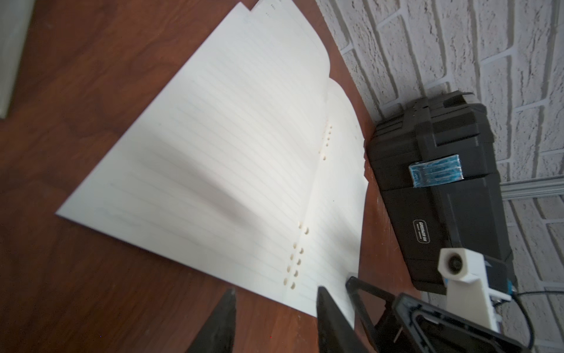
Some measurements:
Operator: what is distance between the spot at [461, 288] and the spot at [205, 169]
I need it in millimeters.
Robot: 255 millimeters.
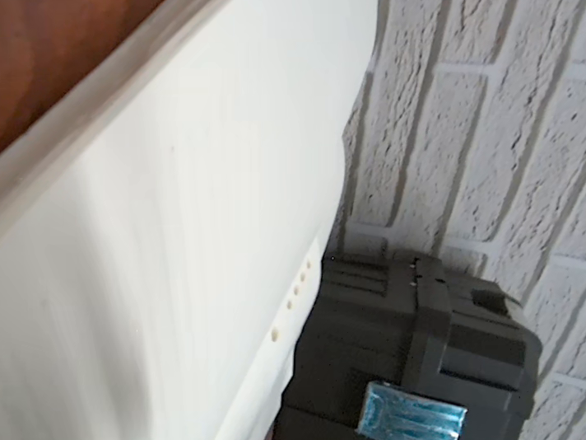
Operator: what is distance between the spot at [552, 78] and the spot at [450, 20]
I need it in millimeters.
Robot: 93 millimeters.
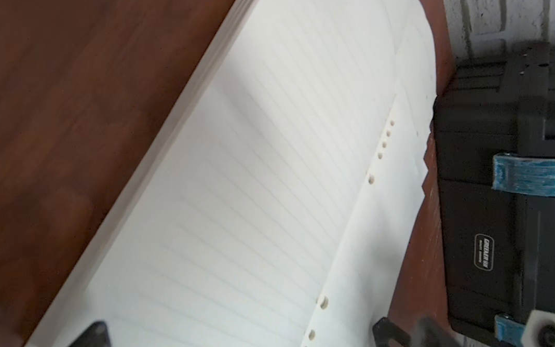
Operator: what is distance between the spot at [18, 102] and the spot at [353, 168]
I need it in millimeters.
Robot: 202 millimeters.
